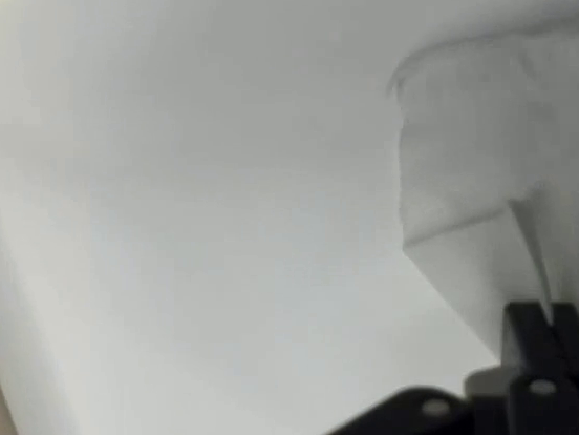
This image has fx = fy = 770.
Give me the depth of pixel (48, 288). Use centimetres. Somewhere near 24.6 centimetres.
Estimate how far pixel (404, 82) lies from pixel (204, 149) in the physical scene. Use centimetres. approx 6.2 centimetres
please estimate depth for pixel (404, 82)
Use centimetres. 19.5 centimetres.
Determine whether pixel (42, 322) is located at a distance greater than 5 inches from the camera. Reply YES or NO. YES
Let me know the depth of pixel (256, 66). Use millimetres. The camera is 215 millimetres from pixel (256, 66).
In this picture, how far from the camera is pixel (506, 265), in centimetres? The camera is 16.6 centimetres from pixel (506, 265).
